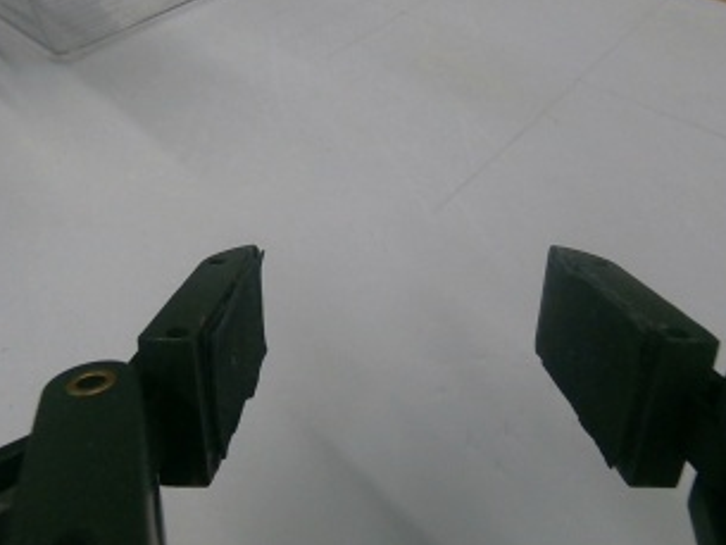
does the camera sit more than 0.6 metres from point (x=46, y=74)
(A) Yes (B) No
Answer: (B) No
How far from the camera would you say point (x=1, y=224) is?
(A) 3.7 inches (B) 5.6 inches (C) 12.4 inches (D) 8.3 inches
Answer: (D) 8.3 inches
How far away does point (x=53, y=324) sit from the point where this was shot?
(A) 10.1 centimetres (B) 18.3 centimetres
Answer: (B) 18.3 centimetres
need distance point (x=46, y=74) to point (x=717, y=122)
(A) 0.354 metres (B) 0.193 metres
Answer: (A) 0.354 metres
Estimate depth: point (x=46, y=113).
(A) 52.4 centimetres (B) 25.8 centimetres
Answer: (B) 25.8 centimetres
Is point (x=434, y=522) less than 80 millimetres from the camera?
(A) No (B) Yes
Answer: (A) No
